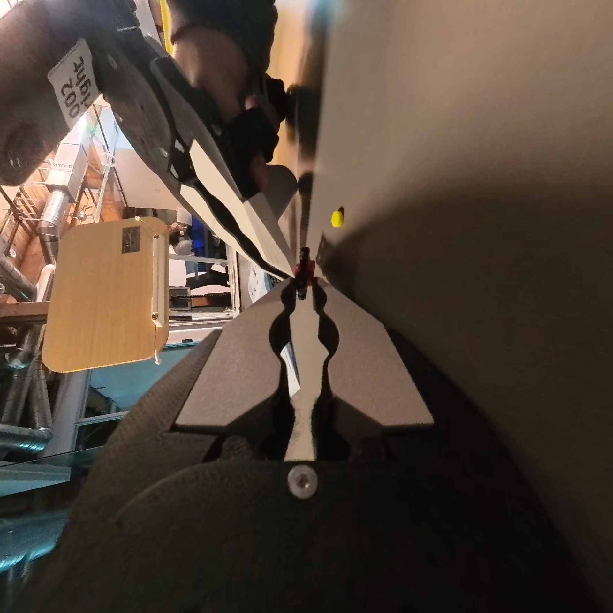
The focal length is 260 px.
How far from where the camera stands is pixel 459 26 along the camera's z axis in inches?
2.76

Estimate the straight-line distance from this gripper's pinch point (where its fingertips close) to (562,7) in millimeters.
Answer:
121

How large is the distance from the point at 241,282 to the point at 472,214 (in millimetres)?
504

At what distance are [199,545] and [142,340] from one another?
1.866 ft

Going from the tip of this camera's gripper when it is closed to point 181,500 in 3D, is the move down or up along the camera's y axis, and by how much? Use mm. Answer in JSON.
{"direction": "down", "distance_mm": 51}

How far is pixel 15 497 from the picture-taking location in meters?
2.88

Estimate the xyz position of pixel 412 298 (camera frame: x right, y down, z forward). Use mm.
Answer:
(38, -3, 91)

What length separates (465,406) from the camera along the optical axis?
6.9cm

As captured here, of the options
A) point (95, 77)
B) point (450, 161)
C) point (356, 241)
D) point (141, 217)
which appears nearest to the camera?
point (450, 161)

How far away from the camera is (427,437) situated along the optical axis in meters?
0.06

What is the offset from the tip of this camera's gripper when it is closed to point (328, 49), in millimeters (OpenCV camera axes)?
(12, -125, -12)

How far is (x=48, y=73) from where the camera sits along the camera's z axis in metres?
0.12

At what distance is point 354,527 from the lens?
44 mm

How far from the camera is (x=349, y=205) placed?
0.417ft

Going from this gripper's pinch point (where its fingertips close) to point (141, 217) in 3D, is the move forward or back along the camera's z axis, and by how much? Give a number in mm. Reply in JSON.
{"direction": "forward", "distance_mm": 460}

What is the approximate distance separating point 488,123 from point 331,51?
0.395 feet

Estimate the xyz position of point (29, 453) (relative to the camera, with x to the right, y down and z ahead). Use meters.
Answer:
(-2.831, 1.503, 2.629)

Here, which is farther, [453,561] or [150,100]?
[150,100]

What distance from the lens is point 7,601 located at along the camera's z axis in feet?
8.57

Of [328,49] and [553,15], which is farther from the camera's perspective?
[328,49]

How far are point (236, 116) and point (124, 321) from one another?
0.52m

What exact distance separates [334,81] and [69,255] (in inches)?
27.65

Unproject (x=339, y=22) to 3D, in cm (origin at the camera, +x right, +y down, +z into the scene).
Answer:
(1.7, -14.1, 12.8)

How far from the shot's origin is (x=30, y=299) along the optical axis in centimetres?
297.7

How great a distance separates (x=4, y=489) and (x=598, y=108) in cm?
422.5

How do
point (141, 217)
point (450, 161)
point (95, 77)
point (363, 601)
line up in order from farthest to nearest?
point (141, 217)
point (95, 77)
point (450, 161)
point (363, 601)
